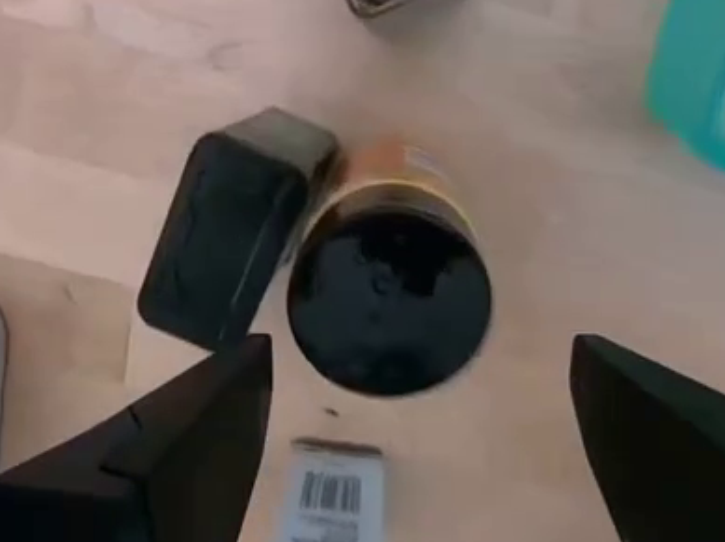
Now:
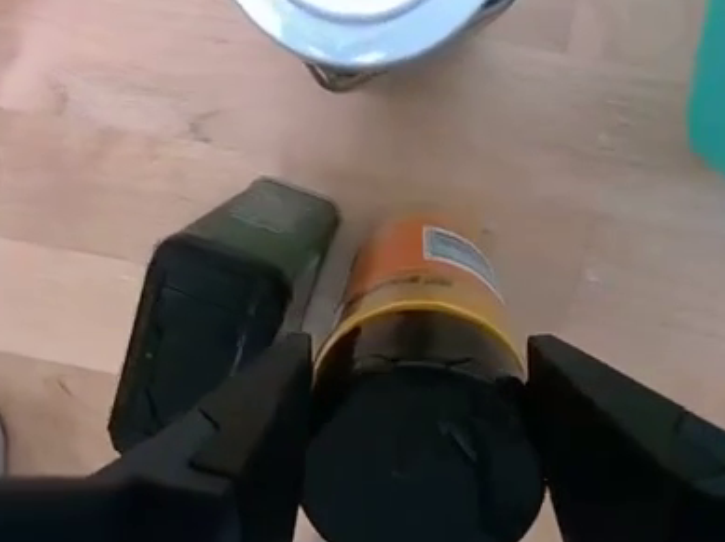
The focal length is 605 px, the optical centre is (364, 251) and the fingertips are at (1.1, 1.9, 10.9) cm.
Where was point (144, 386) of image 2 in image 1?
[173, 268]
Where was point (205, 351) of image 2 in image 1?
[233, 237]
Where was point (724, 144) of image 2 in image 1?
[674, 101]
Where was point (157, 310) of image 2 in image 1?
[194, 194]
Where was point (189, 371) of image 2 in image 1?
[218, 253]
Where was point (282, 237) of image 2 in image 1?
[298, 147]
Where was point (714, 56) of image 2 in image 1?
[672, 29]
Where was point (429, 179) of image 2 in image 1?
[419, 120]
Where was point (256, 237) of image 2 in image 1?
[278, 144]
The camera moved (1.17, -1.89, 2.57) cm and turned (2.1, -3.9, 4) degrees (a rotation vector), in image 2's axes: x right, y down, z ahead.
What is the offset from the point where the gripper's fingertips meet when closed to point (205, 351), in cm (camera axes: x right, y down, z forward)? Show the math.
Match in image 1: (233, 237)
Lens distortion: small
Corrected for the turn = (233, 237) rotated by (-2.1, 3.9, -4) degrees = (276, 267)
Parallax in y = 267 - 351 = -84 px
Pixels from centre = 267 - 251 = 16 px
Depth = (focal length * move down - pixels from centre * move ahead) / parallax = (605 * (-1.89) - 16 * 2.57) / (-84) = (-1143.45 - 41.12) / (-84) = -1184.57 / (-84) = 14.1 cm
Right of the camera = (x - centre x) * depth / focal length = (205 - 364) * 14.1 / 605 = -3.7 cm
Down from the camera = (y - centre y) * depth / focal length = (351 - 251) * 14.1 / 605 = 2.3 cm
Offset = (right, down, depth) - fingertips = (-3.7, 2.3, 14.1) - (1.1, 1.9, 10.9) = (-4.8, 0.4, 3.2) cm
Between the fingers? no
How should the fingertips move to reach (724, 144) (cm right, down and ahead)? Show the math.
Match in image 1: (674, 101)
Lens distortion: small
Corrected for the turn = (674, 101) rotated by (-2.1, 3.9, -4) degrees = (714, 96)
Parallax in y = 96 - 144 = -48 px
Pixels from centre = 96 - 251 = -155 px
Depth = (focal length * move down - pixels from centre * move ahead) / parallax = (605 * (-1.89) - (-155) * 2.57) / (-48) = (-1143.45 - (-398.35)) / (-48) = -745.1 / (-48) = 15.5 cm
Right of the camera = (x - centre x) * depth / focal length = (724 - 364) * 15.5 / 605 = 9.2 cm
Down from the camera = (y - centre y) * depth / focal length = (144 - 251) * 15.5 / 605 = -2.7 cm
Offset = (right, down, depth) - fingertips = (9.2, -2.7, 15.5) - (1.1, 1.9, 10.9) = (8.1, -4.6, 4.6) cm
Between the fingers? no
